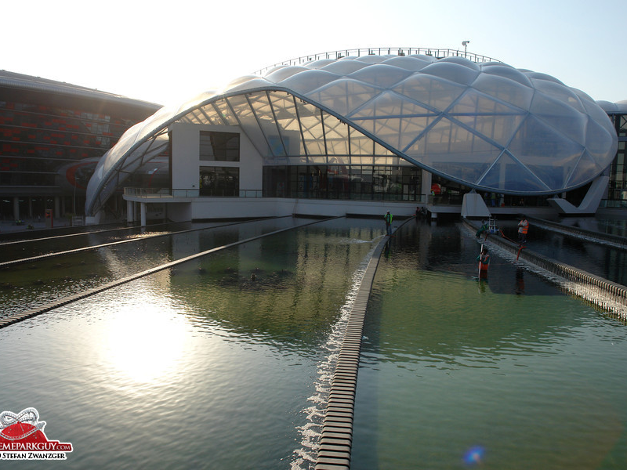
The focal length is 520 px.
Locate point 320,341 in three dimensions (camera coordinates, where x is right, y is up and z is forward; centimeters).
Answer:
(13, -206, 1001)

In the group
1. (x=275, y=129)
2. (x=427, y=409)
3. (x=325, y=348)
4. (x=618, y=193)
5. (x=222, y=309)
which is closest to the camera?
(x=427, y=409)

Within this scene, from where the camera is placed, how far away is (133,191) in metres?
37.0

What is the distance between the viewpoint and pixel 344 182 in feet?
137

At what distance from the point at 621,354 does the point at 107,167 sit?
35626 millimetres

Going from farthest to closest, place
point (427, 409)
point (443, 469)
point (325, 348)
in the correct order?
point (325, 348), point (427, 409), point (443, 469)

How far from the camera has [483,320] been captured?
11.5 m

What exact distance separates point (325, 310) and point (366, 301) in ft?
3.40

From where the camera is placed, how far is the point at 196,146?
1593 inches

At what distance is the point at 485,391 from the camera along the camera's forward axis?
7797 millimetres

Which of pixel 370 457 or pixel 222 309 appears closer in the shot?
pixel 370 457

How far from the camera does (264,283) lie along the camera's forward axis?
15.3 metres

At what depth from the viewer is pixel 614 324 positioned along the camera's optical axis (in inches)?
452

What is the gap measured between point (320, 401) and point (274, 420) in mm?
833

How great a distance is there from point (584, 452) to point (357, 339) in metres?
4.24

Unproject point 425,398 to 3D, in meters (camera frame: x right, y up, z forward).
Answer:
(1.63, -2.38, 7.58)

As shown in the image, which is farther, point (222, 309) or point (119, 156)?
point (119, 156)

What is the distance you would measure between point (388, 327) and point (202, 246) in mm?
14661

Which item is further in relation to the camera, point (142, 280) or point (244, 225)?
point (244, 225)

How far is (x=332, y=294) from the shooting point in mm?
14002

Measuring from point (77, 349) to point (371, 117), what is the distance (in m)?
28.5

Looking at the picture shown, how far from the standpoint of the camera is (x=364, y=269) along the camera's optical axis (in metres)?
17.5

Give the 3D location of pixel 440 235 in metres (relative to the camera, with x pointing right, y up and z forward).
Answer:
(6.66, -0.02, 27.24)
